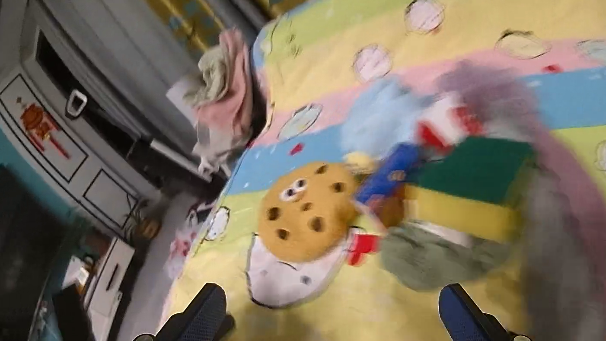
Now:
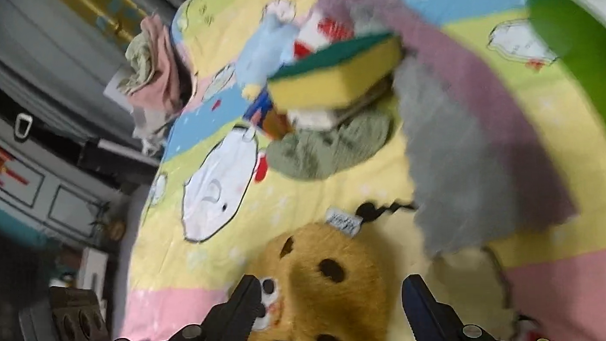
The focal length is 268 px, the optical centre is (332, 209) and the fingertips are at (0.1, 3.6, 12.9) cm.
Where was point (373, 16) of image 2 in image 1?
[512, 122]
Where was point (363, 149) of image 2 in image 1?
[486, 269]
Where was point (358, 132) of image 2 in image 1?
[488, 255]
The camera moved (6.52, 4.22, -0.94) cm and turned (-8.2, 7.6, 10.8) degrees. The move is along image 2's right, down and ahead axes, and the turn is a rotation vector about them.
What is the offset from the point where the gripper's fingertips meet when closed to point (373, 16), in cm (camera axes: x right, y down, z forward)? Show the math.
In image 1: (512, 122)
Lens distortion: too large to triangulate
Estimated depth: about 16.8 cm
Right of the camera: about 3.2 cm
Down from the camera: about -15.2 cm
From the fingertips = (right, down, depth) - fingertips = (3.2, -15.2, 16.8) - (0.1, 3.6, 12.9) = (3.1, -18.8, 3.9) cm
Would the fingertips close on that exact spot? no
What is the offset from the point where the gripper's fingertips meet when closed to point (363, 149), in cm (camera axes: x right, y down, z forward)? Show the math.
In image 1: (486, 269)
Lens distortion: too large to triangulate
Estimated depth: about 18.6 cm
Right of the camera = (x - centre x) * depth / focal length = (363 - 332) * 18.6 / 268 = 2.2 cm
Down from the camera = (y - centre y) * depth / focal length = (149 - 209) * 18.6 / 268 = -4.2 cm
From the fingertips = (right, down, depth) - fingertips = (2.2, -4.2, 18.6) - (0.1, 3.6, 12.9) = (2.1, -7.8, 5.7) cm
Would the fingertips close on that exact spot? no
